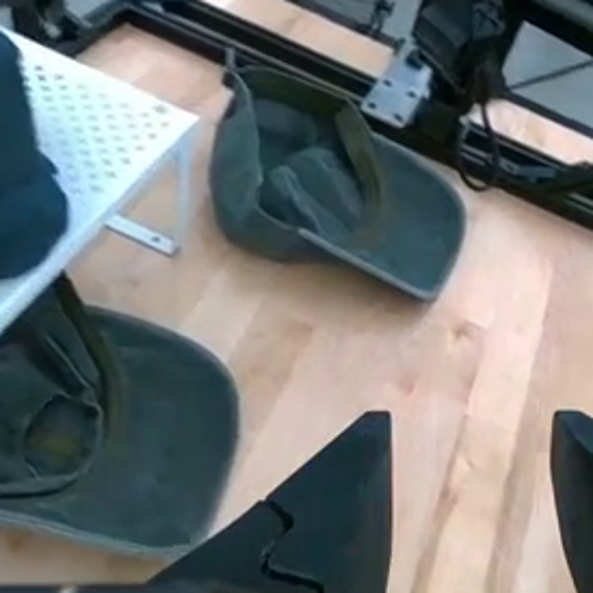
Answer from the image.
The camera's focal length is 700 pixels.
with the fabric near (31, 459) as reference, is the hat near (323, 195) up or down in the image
up
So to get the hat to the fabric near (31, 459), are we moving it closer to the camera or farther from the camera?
closer
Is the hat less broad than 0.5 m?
yes
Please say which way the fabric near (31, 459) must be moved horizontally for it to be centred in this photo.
right
